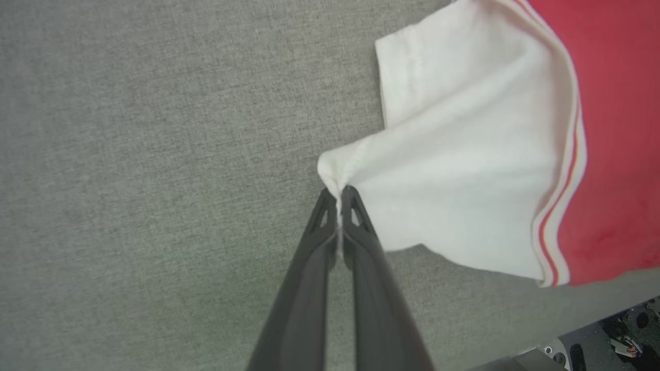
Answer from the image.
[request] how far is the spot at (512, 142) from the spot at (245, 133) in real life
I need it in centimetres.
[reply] About 13 cm apart.
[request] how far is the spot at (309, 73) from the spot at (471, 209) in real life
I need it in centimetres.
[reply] About 10 cm apart.
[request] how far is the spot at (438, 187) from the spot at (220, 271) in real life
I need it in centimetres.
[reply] About 11 cm apart.
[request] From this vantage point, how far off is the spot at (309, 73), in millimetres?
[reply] It's about 117 mm away.
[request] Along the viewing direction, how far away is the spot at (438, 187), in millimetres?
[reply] 117 mm from the camera.
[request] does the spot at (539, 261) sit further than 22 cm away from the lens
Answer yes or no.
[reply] no
